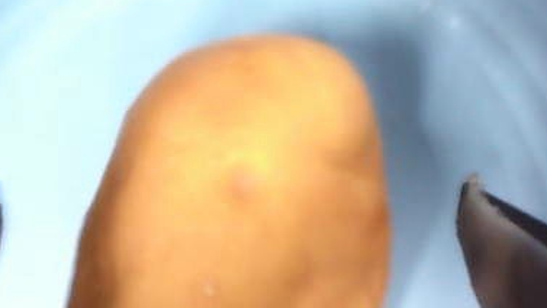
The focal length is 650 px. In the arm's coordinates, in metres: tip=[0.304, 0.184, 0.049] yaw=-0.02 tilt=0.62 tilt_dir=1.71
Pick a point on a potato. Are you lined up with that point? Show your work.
Potato: at (243, 208)
Going straight down, the gripper lands at: (231, 200)
Gap right in the image ≈ 0.005 m
Gap up in the image ≈ -0.003 m
Image right, in the arm's axes = (cos(yaw), sin(yaw)) = (cos(-0.02), sin(-0.02)) = (1.000, -0.020)
Image up, in the arm's axes = (-sin(yaw), cos(yaw)) = (0.020, 1.000)
Move = gap right * image right + gap up * image up = 0.005 * (1.000, -0.020) + (-0.003) * (0.020, 1.000) = (0.005, -0.003) m
Target = tip + move = (0.304, 0.184) + (0.005, -0.003) = (0.309, 0.181) m
Distance to move = sqrt(0.005^2 + (-0.003)^2) = 0.006 m
Lined up (within 0.02 m)? 0.006 < 0.02, so yes
